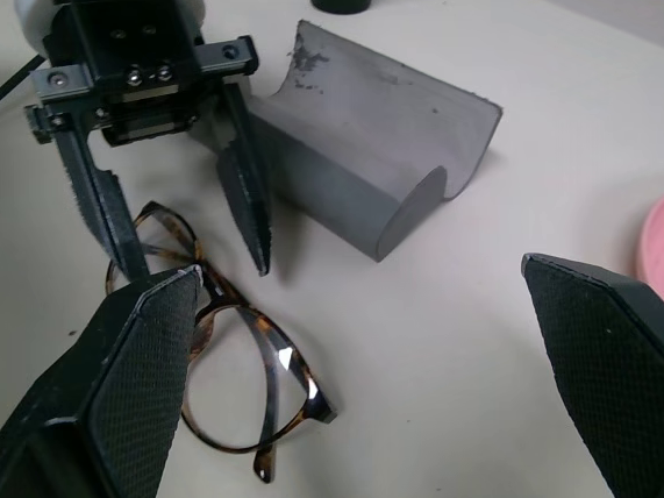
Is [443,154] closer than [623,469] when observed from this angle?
No

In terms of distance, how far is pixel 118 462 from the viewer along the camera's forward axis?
0.061 metres

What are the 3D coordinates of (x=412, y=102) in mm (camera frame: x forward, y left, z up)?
(259, -45, 82)

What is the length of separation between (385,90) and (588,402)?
0.221 m

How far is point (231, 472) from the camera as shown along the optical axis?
14.9 centimetres

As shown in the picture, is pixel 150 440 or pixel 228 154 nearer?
pixel 150 440

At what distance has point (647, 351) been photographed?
6.5 centimetres

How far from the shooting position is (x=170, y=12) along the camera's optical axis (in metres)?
0.167

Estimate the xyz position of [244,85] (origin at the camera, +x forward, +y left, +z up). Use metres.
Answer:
(0.203, 0.039, 0.073)

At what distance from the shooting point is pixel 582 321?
0.264 ft

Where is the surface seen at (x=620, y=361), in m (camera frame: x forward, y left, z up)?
(0.071, -0.044, -0.017)

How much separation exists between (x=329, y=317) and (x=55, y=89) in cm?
13.1

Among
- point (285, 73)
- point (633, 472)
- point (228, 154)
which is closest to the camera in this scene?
point (633, 472)

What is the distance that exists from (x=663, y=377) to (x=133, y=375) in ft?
0.242

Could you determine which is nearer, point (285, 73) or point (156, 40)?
point (156, 40)

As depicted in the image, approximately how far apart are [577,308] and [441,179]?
155 millimetres

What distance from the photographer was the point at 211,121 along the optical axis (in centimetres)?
20.3

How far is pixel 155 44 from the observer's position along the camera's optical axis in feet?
0.536

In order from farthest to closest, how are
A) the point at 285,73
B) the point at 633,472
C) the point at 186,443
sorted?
the point at 285,73 → the point at 186,443 → the point at 633,472

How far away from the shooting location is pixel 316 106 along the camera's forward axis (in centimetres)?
28.7

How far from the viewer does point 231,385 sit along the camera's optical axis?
0.169 metres

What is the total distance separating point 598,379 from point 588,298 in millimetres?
13

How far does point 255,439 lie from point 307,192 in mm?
115
